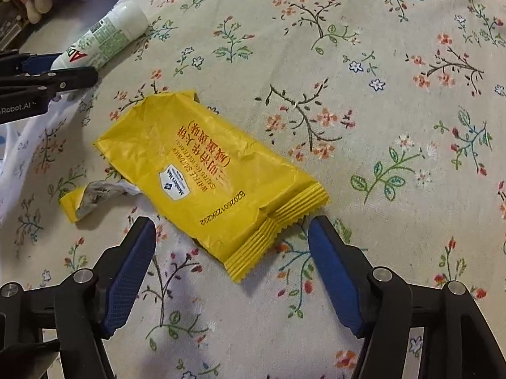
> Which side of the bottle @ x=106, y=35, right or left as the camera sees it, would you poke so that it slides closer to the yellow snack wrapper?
left
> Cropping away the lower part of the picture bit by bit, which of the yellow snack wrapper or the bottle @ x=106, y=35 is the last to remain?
the bottle
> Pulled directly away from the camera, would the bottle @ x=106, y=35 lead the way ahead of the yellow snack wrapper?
yes
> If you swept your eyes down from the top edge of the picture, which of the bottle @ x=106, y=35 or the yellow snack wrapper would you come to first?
the bottle
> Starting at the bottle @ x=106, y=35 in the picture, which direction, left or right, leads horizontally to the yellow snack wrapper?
right
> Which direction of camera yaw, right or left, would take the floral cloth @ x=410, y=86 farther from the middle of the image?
left
